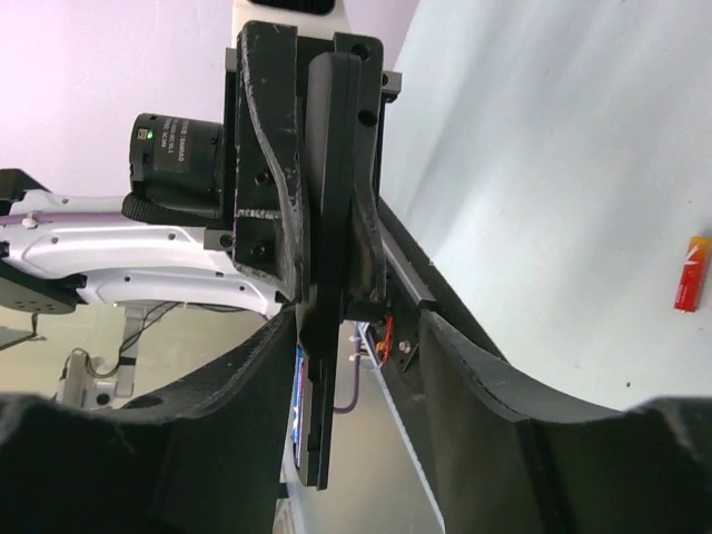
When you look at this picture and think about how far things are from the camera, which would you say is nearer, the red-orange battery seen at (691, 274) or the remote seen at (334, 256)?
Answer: remote
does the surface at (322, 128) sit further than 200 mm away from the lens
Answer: No
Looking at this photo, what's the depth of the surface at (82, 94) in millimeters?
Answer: 609
